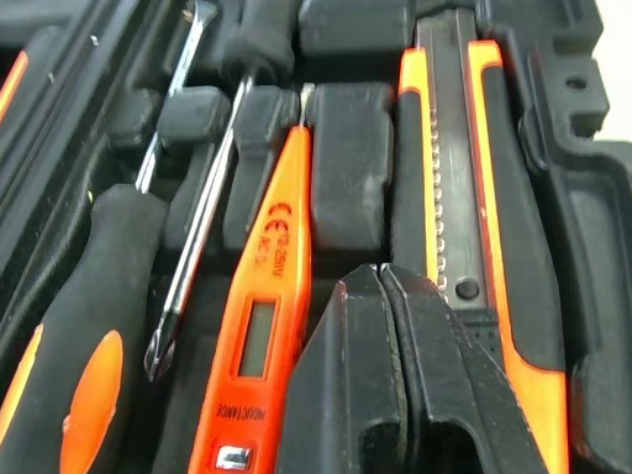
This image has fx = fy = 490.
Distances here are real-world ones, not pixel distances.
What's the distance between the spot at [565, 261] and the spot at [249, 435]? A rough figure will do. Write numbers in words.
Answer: seventy-two millimetres
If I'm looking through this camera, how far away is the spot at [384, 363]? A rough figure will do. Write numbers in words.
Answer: sixty-four millimetres
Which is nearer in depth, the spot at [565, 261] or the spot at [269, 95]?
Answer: the spot at [565, 261]
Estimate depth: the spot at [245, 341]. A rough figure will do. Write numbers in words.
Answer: one hundred one millimetres
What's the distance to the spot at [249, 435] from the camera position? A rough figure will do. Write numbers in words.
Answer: eighty-nine millimetres
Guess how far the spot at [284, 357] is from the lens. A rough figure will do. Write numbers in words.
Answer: ninety-eight millimetres
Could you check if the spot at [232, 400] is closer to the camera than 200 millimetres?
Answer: yes
